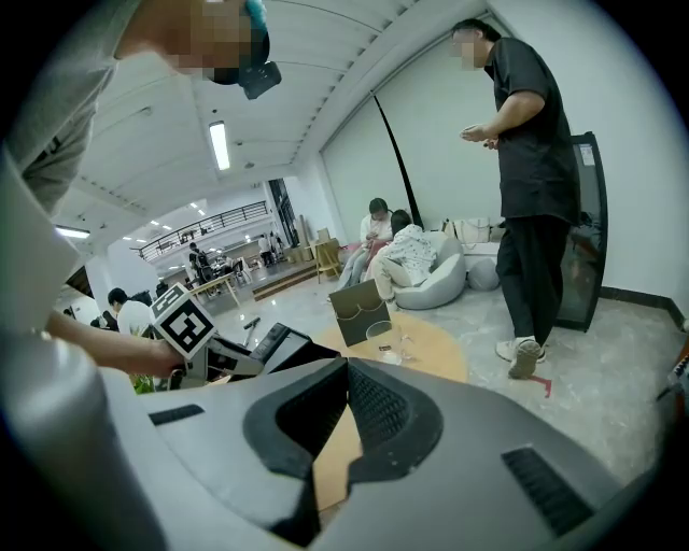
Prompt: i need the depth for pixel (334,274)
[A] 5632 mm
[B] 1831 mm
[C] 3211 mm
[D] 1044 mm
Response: C

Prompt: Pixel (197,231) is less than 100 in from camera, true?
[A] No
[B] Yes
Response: A

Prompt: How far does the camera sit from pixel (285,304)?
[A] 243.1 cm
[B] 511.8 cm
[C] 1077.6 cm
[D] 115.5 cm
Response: A

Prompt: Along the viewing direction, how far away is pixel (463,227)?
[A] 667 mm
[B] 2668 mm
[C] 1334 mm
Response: C

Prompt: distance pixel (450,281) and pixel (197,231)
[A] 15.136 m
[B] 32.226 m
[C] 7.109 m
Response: C

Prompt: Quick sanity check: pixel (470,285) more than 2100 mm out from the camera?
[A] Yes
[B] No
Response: B

